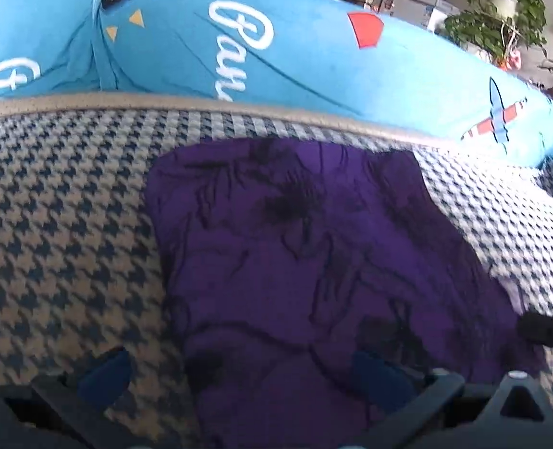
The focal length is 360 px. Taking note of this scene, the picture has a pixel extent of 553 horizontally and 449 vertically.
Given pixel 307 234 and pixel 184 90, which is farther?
pixel 184 90

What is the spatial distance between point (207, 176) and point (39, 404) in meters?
0.18

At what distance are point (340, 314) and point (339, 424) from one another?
56 mm

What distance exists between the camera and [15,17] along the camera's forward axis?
0.996 feet

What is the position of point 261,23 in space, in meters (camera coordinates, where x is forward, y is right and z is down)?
(0.405, -0.014, -0.257)

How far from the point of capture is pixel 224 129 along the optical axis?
0.38 metres

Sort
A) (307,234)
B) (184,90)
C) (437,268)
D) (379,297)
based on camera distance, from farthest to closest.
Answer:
(184,90)
(437,268)
(307,234)
(379,297)

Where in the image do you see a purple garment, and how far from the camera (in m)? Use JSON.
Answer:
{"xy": [311, 263], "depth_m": 0.194}

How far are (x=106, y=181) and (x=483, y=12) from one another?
1.97 meters

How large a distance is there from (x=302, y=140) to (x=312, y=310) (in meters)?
0.15

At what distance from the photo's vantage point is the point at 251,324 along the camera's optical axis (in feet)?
0.54

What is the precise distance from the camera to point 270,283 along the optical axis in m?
0.18

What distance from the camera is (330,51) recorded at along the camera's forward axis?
0.44 m

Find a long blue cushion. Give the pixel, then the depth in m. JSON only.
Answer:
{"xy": [239, 42], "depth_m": 0.408}

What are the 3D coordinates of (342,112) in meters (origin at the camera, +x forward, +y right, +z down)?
(0.483, 0.094, -0.159)

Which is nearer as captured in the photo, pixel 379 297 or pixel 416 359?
pixel 416 359

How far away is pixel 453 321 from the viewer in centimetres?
19.1

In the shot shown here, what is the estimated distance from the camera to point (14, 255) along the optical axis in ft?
0.67

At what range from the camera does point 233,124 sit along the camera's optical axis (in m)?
0.40
